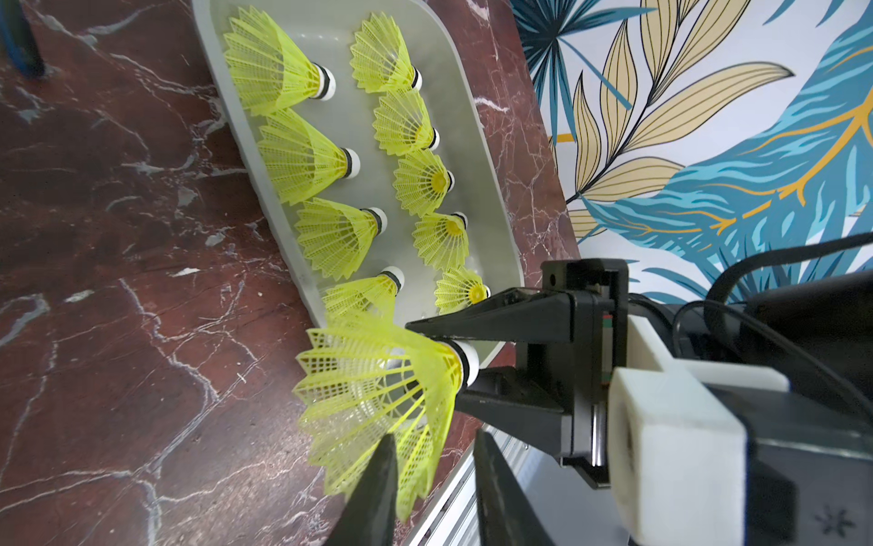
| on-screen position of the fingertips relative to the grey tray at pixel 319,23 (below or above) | below |
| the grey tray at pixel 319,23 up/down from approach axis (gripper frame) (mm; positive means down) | -152 |
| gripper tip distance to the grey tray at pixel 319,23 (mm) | 340 |
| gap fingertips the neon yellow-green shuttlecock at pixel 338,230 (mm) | 197 |
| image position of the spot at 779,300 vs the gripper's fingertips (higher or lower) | higher |
